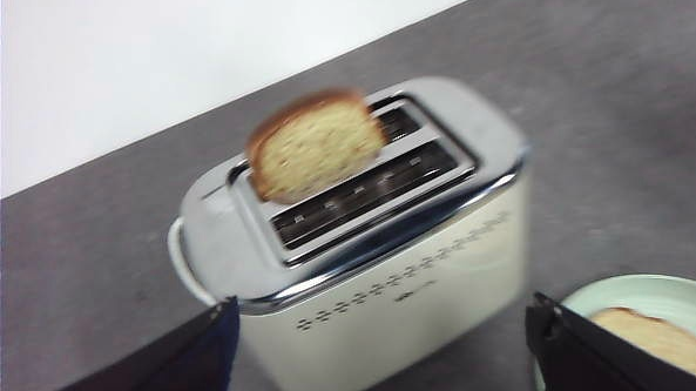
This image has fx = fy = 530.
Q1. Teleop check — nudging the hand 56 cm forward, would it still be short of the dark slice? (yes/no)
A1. No.

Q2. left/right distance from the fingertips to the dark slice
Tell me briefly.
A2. For the dark slice: 5.1 cm left.

